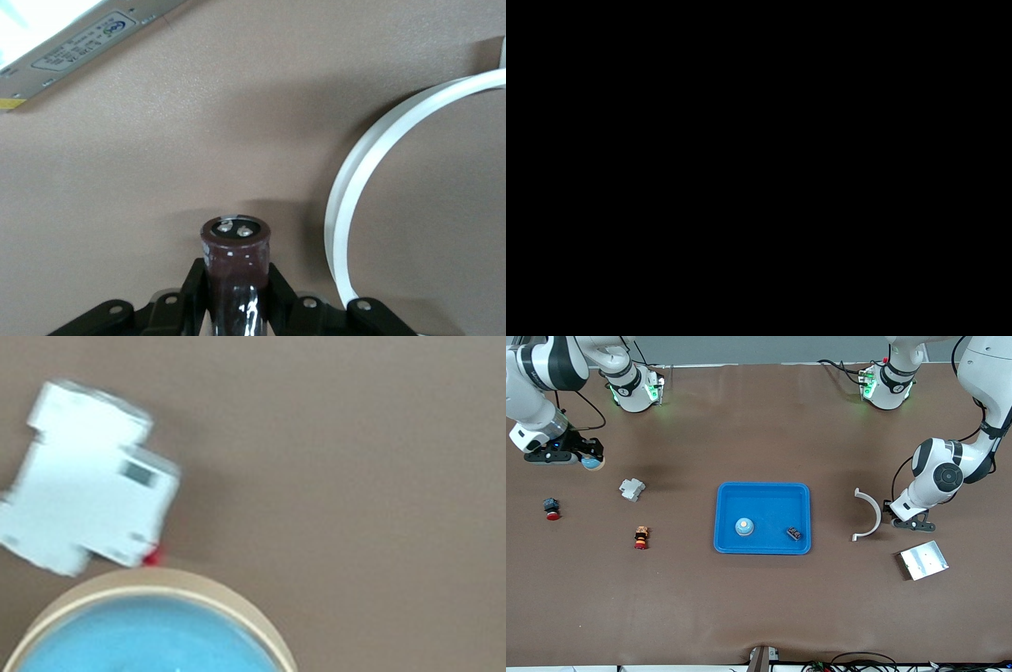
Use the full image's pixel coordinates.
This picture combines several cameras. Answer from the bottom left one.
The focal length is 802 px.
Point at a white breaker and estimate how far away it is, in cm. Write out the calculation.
Position in the image: (81, 483)
Edges: (52, 570), (127, 403)
Size in pixels = √((127 - 52)² + (570 - 403)²) = 183 px
Real size ≈ 8.0 cm
Distance = focal length × real size / size in pixels = 802 × 8.0 / 183 = 35.1 cm
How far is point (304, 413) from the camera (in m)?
0.37
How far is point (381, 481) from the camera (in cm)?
37.3
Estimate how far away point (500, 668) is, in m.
0.39
